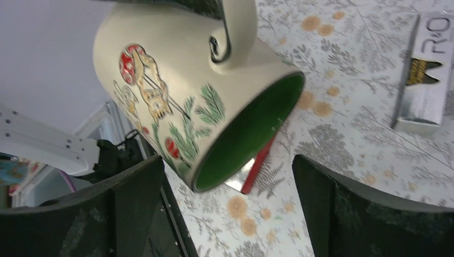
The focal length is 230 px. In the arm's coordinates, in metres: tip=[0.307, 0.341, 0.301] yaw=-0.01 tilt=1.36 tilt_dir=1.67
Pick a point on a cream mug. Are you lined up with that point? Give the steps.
Cream mug: pixel (205, 89)
Where the gripper would land if it went straight down: (227, 159)
Offset right in the picture ≈ 0.017 m, ignoring height (the point only appears left of the landing spot because of the viewpoint)
Offset up in the picture ≈ 0.014 m
Picture right, in the arm's axes = (cos(yaw), sin(yaw)) = (cos(-0.01), sin(-0.01)) = (1.000, -0.010)
Picture up, in the arm's axes = (-sin(yaw), cos(yaw)) = (0.010, 1.000)
Move = offset right × picture right + offset up × picture up = 0.017 × (1.000, -0.010) + 0.014 × (0.010, 1.000) = (0.017, 0.014) m
New position = tip + move = (0.307, 0.341) + (0.017, 0.014) = (0.324, 0.355) m
Distance to move = √(0.017² + 0.014²) = 0.022 m
Lined up (within 0.02 m)? 0.022 ≥ 0.02, so no
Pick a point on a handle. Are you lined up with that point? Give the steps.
Handle: pixel (232, 39)
Where the gripper would land if it went straight down: (227, 159)
Offset right in the picture ≈ 0.036 m
Offset up in the picture ≈ 0.024 m
Picture right, in the arm's axes = (cos(yaw), sin(yaw)) = (cos(-0.01), sin(-0.01)) = (1.000, -0.010)
Picture up, in the arm's axes = (-sin(yaw), cos(yaw)) = (0.010, 1.000)
Move = offset right × picture right + offset up × picture up = 0.036 × (1.000, -0.010) + 0.024 × (0.010, 1.000) = (0.036, 0.024) m
New position = tip + move = (0.307, 0.341) + (0.036, 0.024) = (0.343, 0.365) m
Distance to move = √(0.036² + 0.024²) = 0.043 m
Lined up (within 0.02 m)? 0.043 ≥ 0.02, so no
